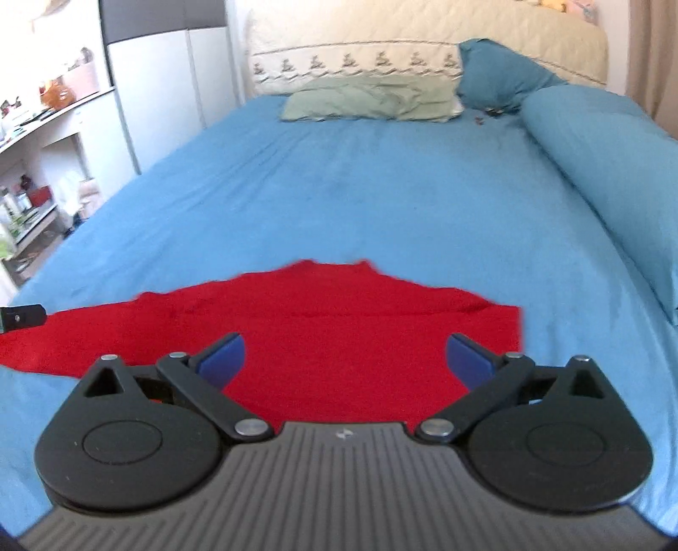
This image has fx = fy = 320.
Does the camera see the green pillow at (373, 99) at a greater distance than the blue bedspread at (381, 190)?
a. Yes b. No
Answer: a
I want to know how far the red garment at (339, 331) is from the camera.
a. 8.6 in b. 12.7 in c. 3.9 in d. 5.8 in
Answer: b
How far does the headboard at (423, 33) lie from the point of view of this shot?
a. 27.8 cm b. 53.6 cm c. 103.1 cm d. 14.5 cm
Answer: c
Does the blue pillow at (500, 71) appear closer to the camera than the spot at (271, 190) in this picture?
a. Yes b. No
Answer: b
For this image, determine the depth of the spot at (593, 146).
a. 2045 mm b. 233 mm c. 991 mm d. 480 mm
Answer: d
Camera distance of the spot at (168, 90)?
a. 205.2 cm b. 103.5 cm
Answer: b
